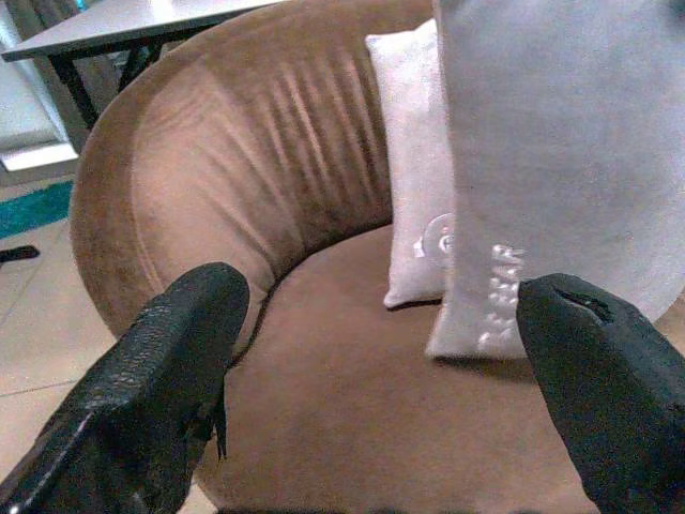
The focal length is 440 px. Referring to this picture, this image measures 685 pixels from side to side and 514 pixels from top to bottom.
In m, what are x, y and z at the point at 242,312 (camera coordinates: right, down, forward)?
(-0.024, 0.012, 0.097)

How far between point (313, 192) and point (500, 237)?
415mm

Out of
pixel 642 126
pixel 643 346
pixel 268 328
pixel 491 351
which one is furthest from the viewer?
pixel 268 328

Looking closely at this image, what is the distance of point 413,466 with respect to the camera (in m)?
0.463

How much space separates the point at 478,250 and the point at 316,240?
0.429 metres

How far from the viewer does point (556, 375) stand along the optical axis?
0.285 feet

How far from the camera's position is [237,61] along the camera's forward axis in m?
0.656

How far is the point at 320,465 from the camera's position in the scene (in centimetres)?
48.0

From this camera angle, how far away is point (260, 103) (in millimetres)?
665

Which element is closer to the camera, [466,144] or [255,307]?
[466,144]

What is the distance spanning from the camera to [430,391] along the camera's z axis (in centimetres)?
51.1

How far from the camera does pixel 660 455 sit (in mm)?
61

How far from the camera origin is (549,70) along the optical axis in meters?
0.290

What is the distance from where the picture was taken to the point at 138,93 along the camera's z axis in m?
0.596

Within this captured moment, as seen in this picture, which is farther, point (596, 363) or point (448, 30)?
point (448, 30)

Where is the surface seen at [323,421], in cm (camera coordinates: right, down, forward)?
(-3.0, 19.1, 50.9)

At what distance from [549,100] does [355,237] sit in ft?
1.704

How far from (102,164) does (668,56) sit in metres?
0.562

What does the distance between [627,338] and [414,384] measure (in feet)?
1.542

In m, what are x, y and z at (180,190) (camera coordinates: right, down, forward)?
(-0.214, -0.086, 0.551)

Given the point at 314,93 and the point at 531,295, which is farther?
the point at 314,93

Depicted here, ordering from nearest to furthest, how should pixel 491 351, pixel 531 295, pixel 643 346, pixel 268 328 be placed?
1. pixel 643 346
2. pixel 531 295
3. pixel 491 351
4. pixel 268 328

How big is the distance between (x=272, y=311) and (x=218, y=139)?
0.266 m
